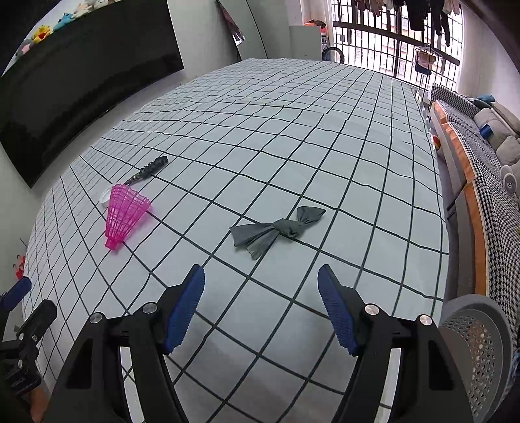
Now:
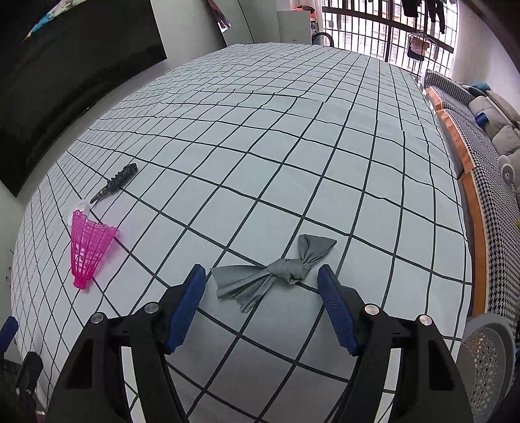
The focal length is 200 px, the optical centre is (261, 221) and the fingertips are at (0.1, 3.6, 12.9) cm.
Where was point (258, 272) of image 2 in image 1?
[266, 227]
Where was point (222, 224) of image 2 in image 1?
[239, 199]
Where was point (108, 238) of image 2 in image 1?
[143, 208]
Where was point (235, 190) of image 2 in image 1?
[250, 177]
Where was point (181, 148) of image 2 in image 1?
[206, 147]
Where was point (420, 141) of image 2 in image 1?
[406, 145]
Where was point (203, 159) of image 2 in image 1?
[224, 155]
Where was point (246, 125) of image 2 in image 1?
[260, 131]
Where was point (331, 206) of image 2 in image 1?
[323, 189]
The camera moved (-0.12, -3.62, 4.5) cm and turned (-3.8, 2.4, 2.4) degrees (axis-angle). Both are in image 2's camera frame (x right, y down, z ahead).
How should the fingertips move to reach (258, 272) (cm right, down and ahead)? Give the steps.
Match in image 1: (266, 227)
Lens distortion: small
Without the rotation = (266, 227) rotated by (3.8, -2.4, -2.4) degrees = (258, 214)
Parallax in y = 214 - 272 = -58 px
Pixels from centre = 214 - 221 = -7 px
Depth = (focal length * move down - pixels from centre * move ahead) / parallax = (200 * (-3.62) - (-7) * 4.5) / (-58) = (-724 - (-31.5)) / (-58) = -692.5 / (-58) = 11.9 cm
Right of the camera = (x - centre x) * depth / focal length = (258 - 261) * 11.9 / 200 = -0.2 cm
Down from the camera = (y - centre y) * depth / focal length = (272 - 221) * 11.9 / 200 = 3.0 cm
Offset = (right, down, depth) - fingertips = (-0.2, 3.0, 11.9) - (0.1, 3.6, 12.9) = (-0.3, -0.6, -1.0) cm
Between the fingers? yes
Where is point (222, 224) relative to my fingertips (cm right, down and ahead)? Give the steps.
Match in image 1: (239, 199)
Lens distortion: small
Without the rotation = (239, 199) rotated by (3.8, -2.4, -2.4) degrees = (229, 186)
Parallax in y = 186 - 224 = -38 px
Pixels from centre = 186 - 221 = -35 px
Depth = (focal length * move down - pixels from centre * move ahead) / parallax = (200 * (-3.62) - (-35) * 4.5) / (-38) = (-724 - (-157.5)) / (-38) = -566.5 / (-38) = 14.9 cm
Right of the camera = (x - centre x) * depth / focal length = (222 - 261) * 14.9 / 200 = -2.9 cm
Down from the camera = (y - centre y) * depth / focal length = (224 - 221) * 14.9 / 200 = 0.2 cm
Offset = (right, down, depth) - fingertips = (-2.9, 0.2, 14.9) - (0.1, 3.6, 12.9) = (-3.0, -3.4, 2.0) cm
Between the fingers? no
